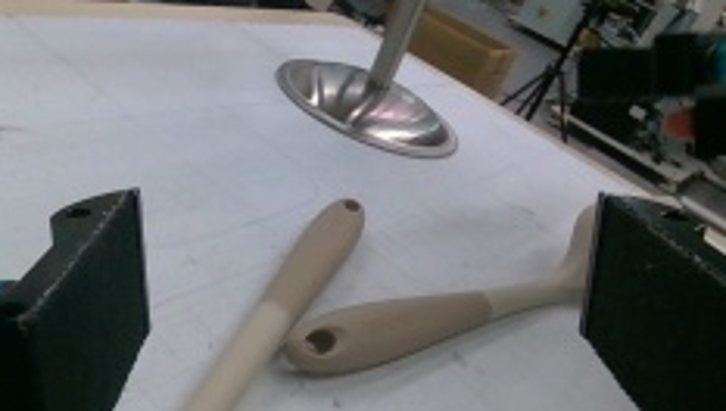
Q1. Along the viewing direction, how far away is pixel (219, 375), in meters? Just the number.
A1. 0.225

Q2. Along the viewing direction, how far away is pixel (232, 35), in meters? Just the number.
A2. 0.544

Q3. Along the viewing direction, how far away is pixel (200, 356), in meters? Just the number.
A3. 0.236

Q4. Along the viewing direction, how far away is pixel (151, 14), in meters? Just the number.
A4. 0.510

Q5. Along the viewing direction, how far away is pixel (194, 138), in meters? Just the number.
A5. 0.371

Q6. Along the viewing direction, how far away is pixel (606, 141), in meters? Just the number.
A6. 3.196

